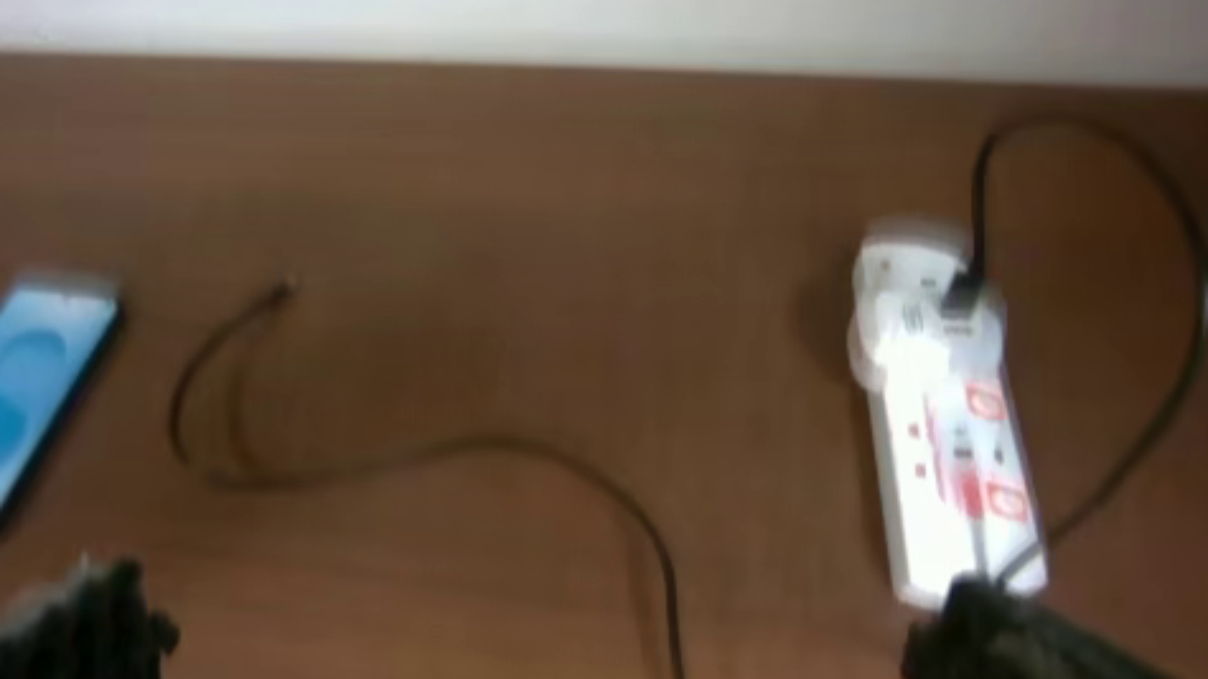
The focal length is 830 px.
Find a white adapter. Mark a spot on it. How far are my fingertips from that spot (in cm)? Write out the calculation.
Where the fingertips would meet: at (545, 609), depth ≈ 9.5 cm
White adapter: at (924, 357), depth ≈ 40.4 cm
Forward = object depth - fingertip depth = 40.4 - 9.5 = 30.9 cm
Right of the fingertips ≈ 18.5 cm
Down from the fingertips ≈ -1.0 cm
Distance = √(forward² + right² + down²) = √(30.9² + 18.5² + (-1.0)²) = 36.0 cm
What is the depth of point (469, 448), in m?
0.441
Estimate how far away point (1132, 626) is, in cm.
37.8
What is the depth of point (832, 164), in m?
0.566
